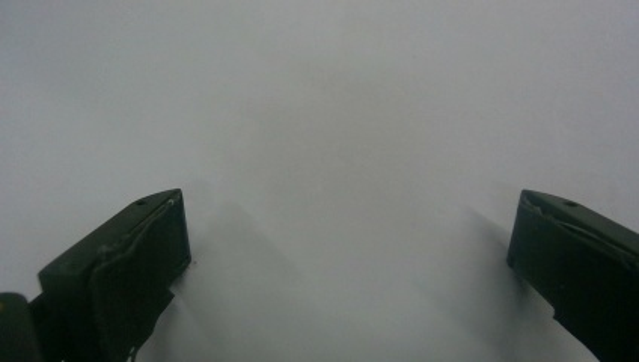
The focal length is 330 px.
[request] Relative to the camera, is point x=603, y=89 nearer than point x=80, y=216?
[reply] no
[request] Is point x=228, y=205 more than 300 mm from where the picture was taken?
[reply] no
[request] Seen from the camera, which is farther off, point x=614, y=317 or point x=379, y=168? Reply in plain English.
[reply] Point x=379, y=168.
[request] From the viewpoint of this shot, is point x=247, y=61 under 70 mm away?
[reply] no
[request] Find the distance between point x=555, y=88 and the camera. Reply in plain English.
[reply] Estimated at 139 mm.
